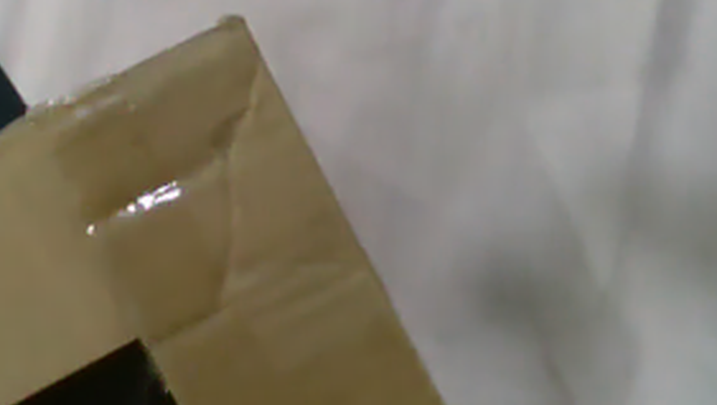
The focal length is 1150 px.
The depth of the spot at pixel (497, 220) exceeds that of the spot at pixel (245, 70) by 0.150 metres.
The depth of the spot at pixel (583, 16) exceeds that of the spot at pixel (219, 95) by 0.156 metres.
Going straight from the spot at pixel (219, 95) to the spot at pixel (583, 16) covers 0.194 metres.
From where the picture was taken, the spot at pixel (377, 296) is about 0.260 metres away.
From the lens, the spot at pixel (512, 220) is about 0.405 metres away.
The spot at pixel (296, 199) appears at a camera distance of 0.254 metres.
